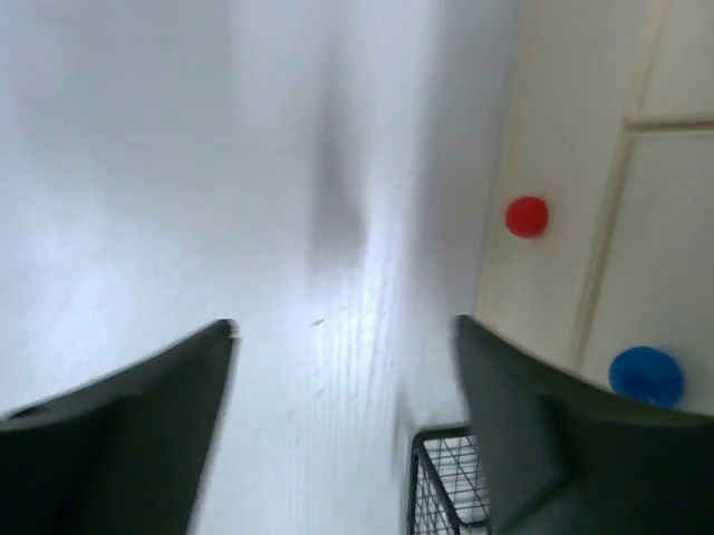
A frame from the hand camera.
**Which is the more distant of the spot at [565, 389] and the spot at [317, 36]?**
spot at [317, 36]

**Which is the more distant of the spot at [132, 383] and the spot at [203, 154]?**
spot at [203, 154]

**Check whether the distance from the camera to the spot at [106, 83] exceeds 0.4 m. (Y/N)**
N

